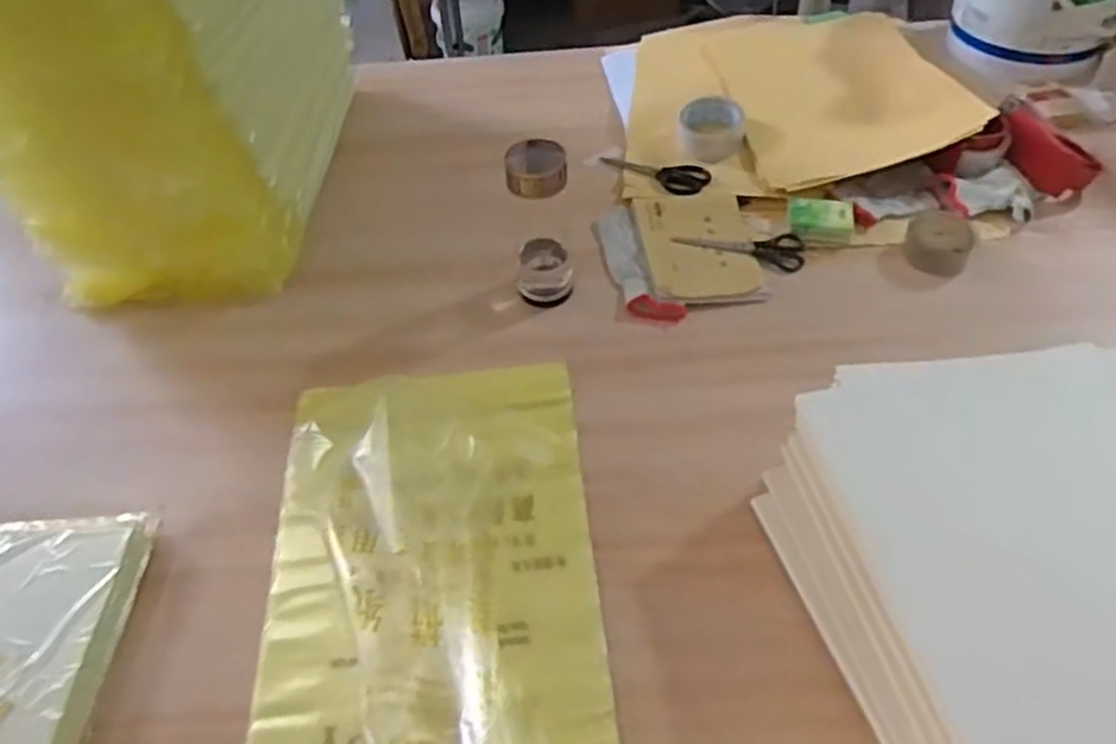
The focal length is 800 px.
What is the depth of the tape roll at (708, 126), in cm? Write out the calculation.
Edges: (710, 96), (710, 164)
Physical size parallel to the image plane ~ 9.6 cm
Size in pixels = 164 - 96 = 68 px
Distance = focal length * physical size / size in pixels = 800 * 9.6 / 68 = 112.9 cm
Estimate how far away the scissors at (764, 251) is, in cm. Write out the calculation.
Edges: (673, 241), (803, 242)
Physical size parallel to the image plane ~ 16.4 cm
Size in pixels = sqrt((803 - 673)**2 + (242 - 241)**2) = 130 px
Distance = focal length * physical size / size in pixels = 800 * 16.4 / 130 = 100.9 cm
